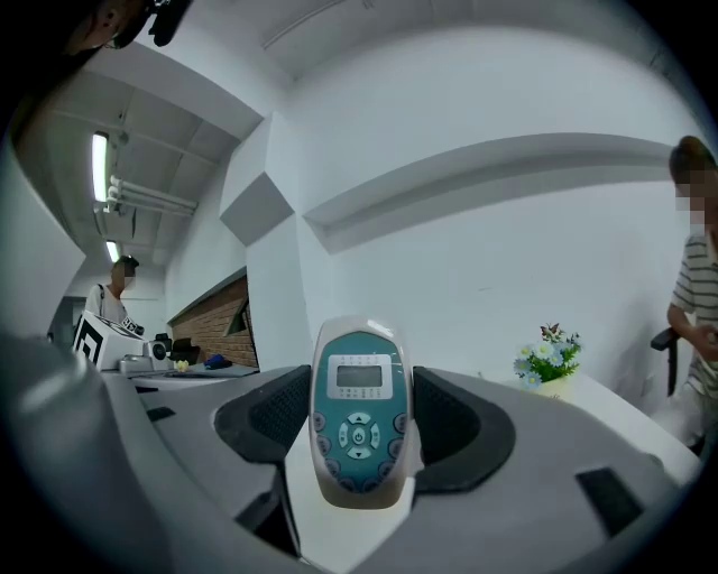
Camera distance of the point at (x=401, y=367) (metres)? Number only. Answer: 0.086
Distance between the point at (x=366, y=362) and the point at (x=401, y=367) please
I need it in metres. Number only. Answer: 0.019
the camera and the point at (x=366, y=362) less than 0.051 metres apart? (Y/N) Answer: N
Order the point at (x=249, y=407) and the point at (x=329, y=232) by distance to the camera: which is closest? Answer: point at (x=249, y=407)
From the camera, how far is the point at (x=269, y=269) (metres)? Number only. Answer: 0.695
What's the distance between the point at (x=390, y=341) and the point at (x=329, y=232) (metres)? Number only. Answer: 0.770
Depth reading at the point at (x=390, y=341) (metres)? Number only. Answer: 0.094
Measure how far the point at (x=249, y=407) and the point at (x=304, y=382) are from each other. I need it in metres. Number only. Answer: 0.043
